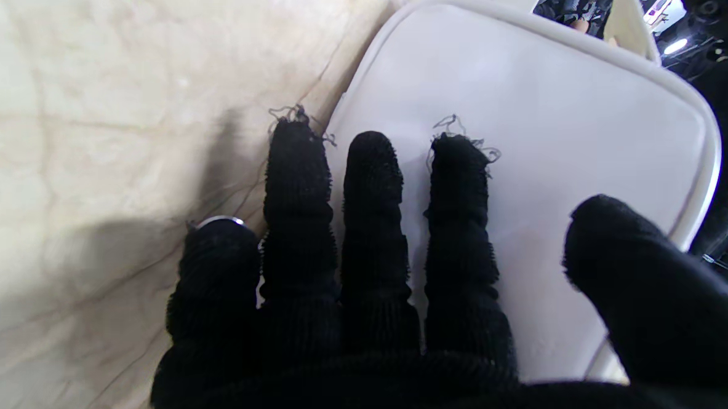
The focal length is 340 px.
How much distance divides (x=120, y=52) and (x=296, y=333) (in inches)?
2.79

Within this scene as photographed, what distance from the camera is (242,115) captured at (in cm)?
10.2

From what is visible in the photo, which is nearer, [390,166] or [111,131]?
[111,131]

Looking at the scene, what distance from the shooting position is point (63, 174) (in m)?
0.068

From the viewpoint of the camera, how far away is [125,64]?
68mm

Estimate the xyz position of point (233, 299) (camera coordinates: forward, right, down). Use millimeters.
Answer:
(83, -33, 24)

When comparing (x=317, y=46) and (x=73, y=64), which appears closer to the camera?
(x=73, y=64)

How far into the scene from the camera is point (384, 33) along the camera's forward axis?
140 mm

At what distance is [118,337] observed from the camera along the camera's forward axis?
104mm

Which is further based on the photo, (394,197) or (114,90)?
(394,197)

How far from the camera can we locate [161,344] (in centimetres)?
12.4

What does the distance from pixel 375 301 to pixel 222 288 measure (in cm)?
4.1

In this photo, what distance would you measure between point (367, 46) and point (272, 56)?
5.8 centimetres

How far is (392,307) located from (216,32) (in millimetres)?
85

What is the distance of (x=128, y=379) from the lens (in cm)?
11.9

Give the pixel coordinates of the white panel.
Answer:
[552, 124]

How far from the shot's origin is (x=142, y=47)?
0.226 feet

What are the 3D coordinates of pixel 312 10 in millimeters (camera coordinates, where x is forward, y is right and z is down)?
(106, -16, -62)
